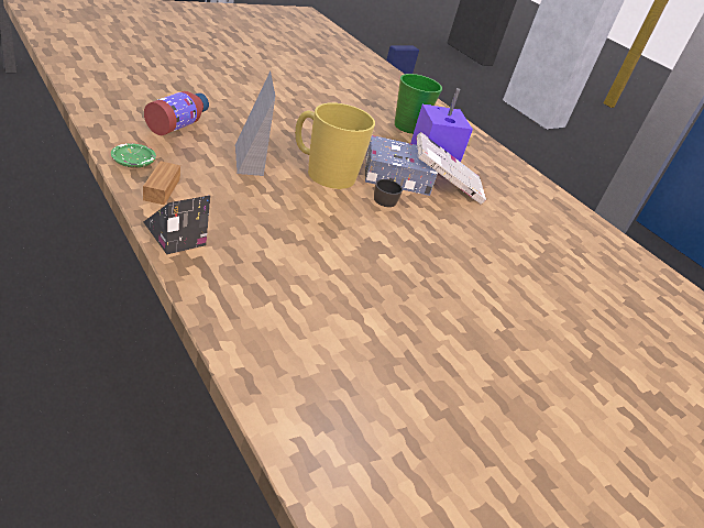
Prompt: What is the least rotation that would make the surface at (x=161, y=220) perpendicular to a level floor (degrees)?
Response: 0

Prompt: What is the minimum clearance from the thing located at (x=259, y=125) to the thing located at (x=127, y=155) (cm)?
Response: 11

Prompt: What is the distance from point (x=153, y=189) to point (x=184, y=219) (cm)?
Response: 11

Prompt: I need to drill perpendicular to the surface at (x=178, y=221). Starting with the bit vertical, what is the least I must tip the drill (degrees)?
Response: 90

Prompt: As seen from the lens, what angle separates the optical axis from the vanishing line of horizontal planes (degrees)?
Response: 37

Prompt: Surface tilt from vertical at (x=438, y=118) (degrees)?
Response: 89

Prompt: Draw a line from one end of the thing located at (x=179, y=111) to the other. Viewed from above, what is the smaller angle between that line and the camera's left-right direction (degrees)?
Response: 61

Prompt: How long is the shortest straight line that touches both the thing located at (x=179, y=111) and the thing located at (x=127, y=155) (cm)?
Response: 5

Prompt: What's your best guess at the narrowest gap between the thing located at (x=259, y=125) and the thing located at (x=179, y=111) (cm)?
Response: 7

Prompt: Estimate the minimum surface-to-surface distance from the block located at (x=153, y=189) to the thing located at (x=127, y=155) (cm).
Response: 2

